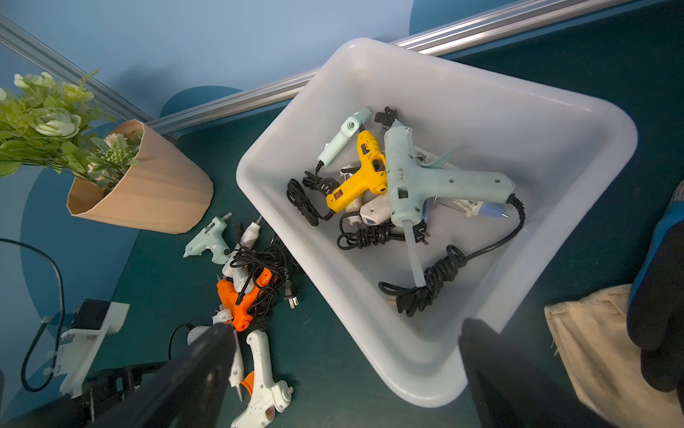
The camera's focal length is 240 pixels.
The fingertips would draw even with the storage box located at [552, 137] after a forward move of 20.3 centimeters.
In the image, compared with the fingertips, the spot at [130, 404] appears lower.
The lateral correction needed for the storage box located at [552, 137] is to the right.
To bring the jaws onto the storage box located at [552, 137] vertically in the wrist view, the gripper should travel 3.0 centimeters up.
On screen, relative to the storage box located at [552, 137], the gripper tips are lower.
